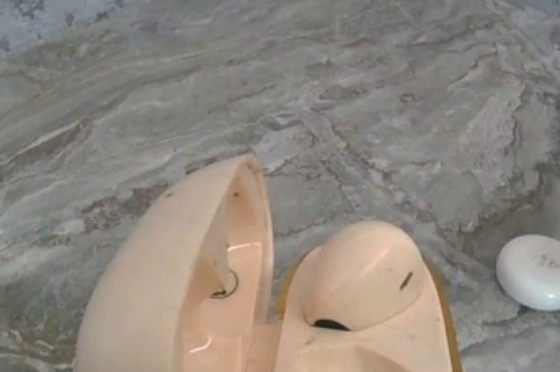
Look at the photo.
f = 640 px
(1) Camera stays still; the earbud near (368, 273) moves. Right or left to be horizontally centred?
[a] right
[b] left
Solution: b
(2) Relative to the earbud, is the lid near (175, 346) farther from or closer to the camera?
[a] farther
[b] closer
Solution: b
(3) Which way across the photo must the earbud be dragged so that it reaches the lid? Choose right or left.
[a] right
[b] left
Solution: b
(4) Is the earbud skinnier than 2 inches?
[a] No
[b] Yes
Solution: b
